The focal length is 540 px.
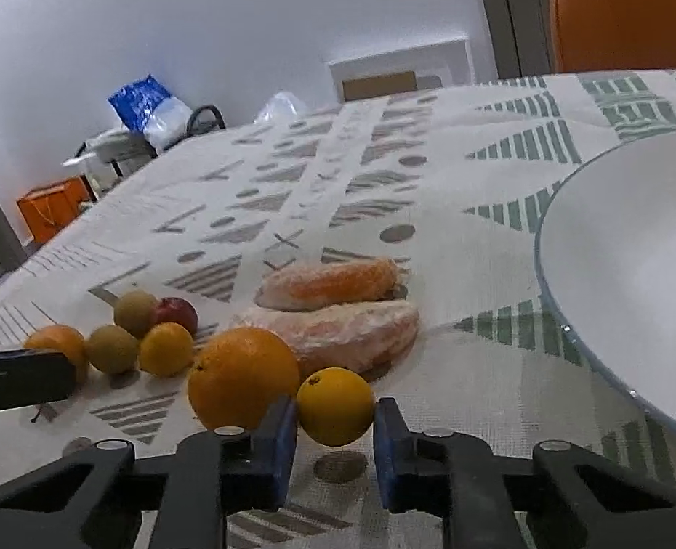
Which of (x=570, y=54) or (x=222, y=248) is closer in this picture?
(x=222, y=248)

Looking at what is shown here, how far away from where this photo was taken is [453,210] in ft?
0.93

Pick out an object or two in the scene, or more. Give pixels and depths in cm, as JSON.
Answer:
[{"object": "small yellow-orange citrus", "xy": [335, 406], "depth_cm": 13.2}, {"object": "larger orange", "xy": [244, 377], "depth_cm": 18.0}]

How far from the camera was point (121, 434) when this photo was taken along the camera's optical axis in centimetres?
21.6

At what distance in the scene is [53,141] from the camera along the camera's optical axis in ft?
7.25

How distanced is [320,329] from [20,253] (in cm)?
281.1

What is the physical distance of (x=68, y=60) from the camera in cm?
194.1

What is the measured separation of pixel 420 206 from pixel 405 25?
1459mm

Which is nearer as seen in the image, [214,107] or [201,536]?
[201,536]

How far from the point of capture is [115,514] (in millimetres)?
75

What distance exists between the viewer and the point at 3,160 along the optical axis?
236.4 centimetres

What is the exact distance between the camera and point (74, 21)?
1.82 meters

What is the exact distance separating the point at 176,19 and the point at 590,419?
195.8 cm

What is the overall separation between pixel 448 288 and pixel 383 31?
5.079ft

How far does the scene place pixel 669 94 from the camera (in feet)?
1.13

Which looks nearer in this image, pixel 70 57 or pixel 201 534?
pixel 201 534

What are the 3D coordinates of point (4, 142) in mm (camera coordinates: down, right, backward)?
(-668, -1682, -2313)

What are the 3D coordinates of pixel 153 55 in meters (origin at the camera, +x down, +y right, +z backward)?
(-0.822, -0.693, -1.838)
